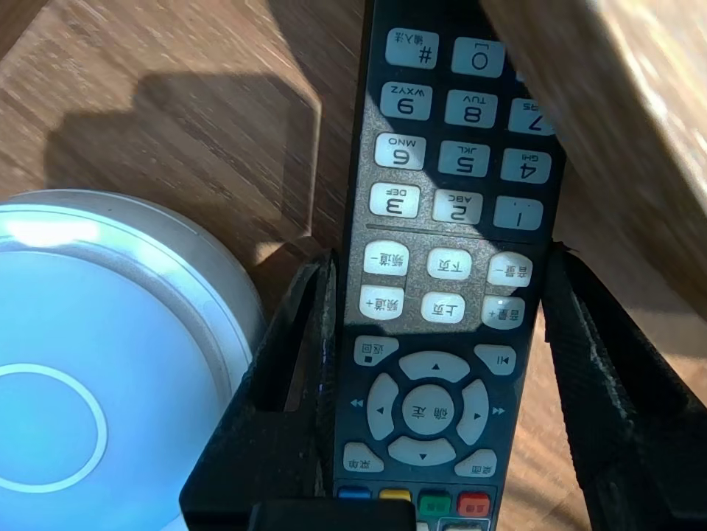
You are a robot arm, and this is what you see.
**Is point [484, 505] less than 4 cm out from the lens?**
No.

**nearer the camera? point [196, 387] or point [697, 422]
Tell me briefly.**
That's point [697, 422].

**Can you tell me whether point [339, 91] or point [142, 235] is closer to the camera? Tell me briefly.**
Point [142, 235] is the nearer one.

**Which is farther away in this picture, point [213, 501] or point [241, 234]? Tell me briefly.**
Point [241, 234], it's more distant.

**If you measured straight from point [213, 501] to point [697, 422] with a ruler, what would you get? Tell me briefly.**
Roughly 6.7 cm in a straight line.

